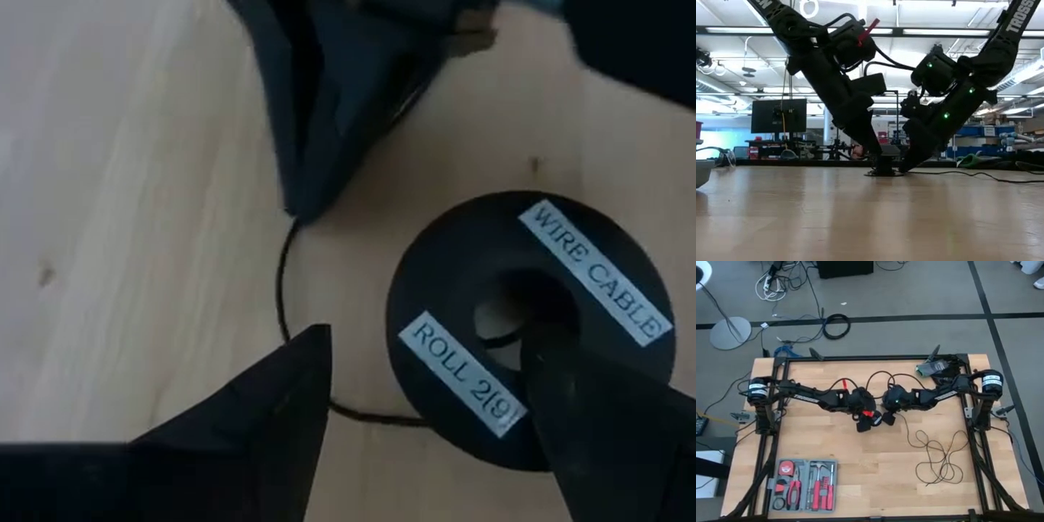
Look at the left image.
teleop check: sideways distance from claw to the spool at pixel (440, 276)? -> 0.3 centimetres to the right
How far should the fingers shift up or down, in the wrist frame, to be in line with the spool at pixel (440, 276)? -> 1.4 centimetres up
How much approach distance remains between the fingertips and the spool at pixel (440, 276)? -> 0.9 centimetres
